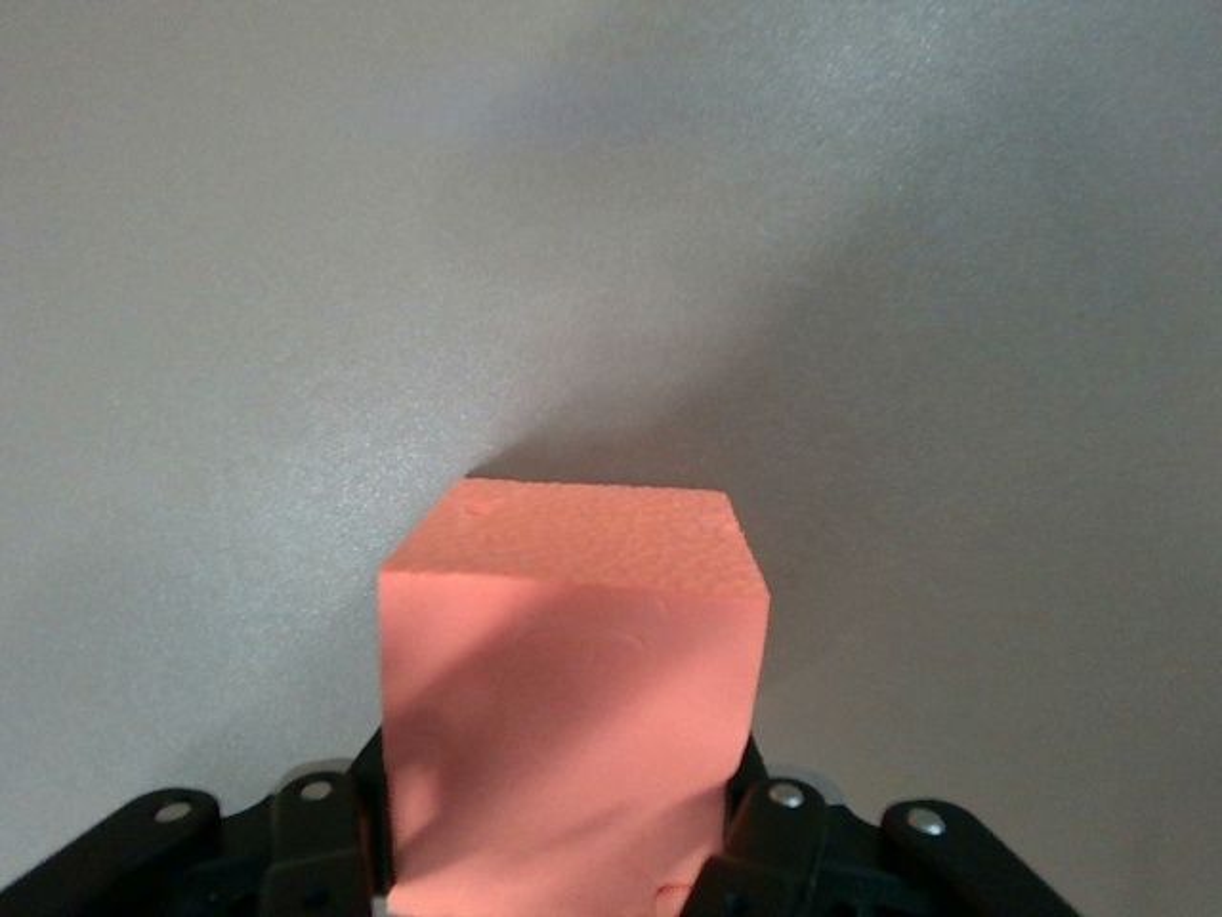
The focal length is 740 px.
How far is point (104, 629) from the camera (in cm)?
17.8
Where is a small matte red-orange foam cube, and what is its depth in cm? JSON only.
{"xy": [575, 629], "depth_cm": 11.1}
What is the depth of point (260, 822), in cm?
11.2
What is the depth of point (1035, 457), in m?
0.17
